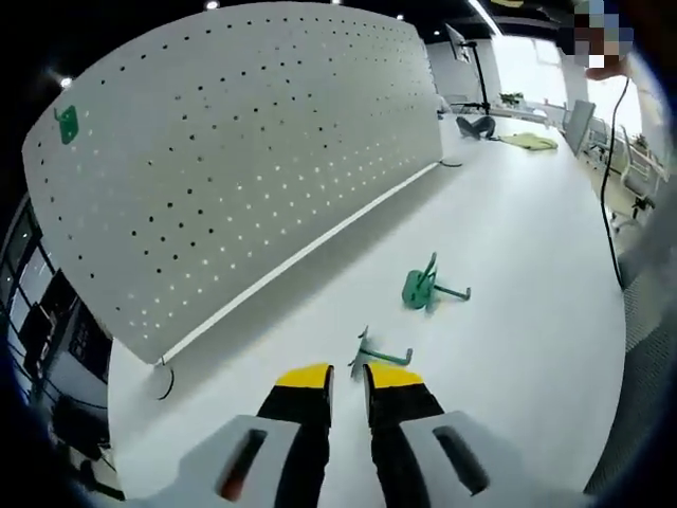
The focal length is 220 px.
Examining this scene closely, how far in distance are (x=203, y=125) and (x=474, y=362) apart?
1.076 ft

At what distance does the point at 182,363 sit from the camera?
0.656ft

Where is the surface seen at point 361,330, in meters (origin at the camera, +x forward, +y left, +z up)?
(0.195, -0.015, -0.065)

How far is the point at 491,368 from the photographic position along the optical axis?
0.423ft

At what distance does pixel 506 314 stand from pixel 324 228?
0.26 m

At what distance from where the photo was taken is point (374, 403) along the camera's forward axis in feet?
0.22

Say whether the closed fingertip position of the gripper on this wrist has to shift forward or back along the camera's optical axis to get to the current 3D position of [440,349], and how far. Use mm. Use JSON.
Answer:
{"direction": "forward", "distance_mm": 33}

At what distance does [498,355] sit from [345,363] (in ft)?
0.42

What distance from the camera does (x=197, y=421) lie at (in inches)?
5.47

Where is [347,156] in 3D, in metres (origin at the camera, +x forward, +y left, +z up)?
(0.302, -0.004, 0.150)

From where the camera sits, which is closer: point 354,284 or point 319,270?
point 354,284

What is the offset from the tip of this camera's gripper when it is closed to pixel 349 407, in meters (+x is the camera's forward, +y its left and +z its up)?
(0.016, -0.006, -0.060)

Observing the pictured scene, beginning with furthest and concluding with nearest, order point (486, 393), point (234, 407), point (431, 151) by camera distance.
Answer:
point (431, 151)
point (234, 407)
point (486, 393)

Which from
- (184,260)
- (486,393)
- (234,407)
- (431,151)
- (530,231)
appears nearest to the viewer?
(486,393)

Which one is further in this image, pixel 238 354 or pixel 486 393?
pixel 238 354

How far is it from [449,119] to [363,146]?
4.422 ft

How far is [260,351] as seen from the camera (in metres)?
0.20

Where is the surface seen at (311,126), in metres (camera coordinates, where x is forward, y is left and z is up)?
(0.247, 0.042, 0.169)

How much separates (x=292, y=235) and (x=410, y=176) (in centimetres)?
28.0

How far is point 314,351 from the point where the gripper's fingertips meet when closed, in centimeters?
7.5

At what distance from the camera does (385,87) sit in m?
0.30

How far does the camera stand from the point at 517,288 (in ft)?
0.57

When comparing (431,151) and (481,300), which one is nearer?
(481,300)

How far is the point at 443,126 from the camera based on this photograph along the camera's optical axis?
929 mm

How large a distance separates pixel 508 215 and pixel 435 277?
18.4 cm

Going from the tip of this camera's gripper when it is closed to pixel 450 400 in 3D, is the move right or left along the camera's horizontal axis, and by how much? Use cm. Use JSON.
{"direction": "right", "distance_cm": 7.8}

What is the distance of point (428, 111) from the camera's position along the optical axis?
395mm
